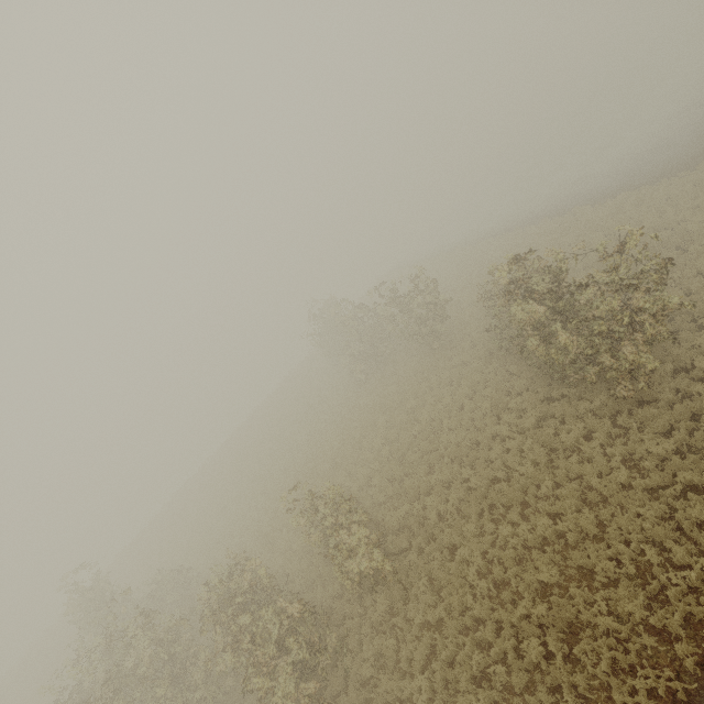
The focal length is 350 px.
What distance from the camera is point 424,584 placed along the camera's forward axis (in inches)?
491

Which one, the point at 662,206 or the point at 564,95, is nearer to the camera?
the point at 662,206

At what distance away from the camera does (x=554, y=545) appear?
1051cm

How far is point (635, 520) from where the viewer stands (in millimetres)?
9594

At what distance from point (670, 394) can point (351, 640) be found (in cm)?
1357

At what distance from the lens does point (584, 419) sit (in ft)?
40.4

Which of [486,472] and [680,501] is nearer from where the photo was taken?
[680,501]

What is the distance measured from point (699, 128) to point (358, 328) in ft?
83.3

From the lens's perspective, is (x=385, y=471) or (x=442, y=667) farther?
(x=385, y=471)

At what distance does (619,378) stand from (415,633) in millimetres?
10553

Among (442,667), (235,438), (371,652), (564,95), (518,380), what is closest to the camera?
(442,667)

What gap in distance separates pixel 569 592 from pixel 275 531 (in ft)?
53.1

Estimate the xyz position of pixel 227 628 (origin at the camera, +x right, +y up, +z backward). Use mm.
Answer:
(-4420, -9794, -12461)

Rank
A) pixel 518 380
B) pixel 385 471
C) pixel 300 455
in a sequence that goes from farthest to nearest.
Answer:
1. pixel 300 455
2. pixel 385 471
3. pixel 518 380

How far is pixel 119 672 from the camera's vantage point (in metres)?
12.9

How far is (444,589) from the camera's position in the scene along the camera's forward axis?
37.7 feet

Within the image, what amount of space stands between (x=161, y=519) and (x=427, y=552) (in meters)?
33.5

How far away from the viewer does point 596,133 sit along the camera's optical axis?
3466cm

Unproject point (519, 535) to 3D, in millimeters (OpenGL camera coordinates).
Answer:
(5283, -5768, -11086)

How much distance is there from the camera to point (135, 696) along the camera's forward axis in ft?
37.9
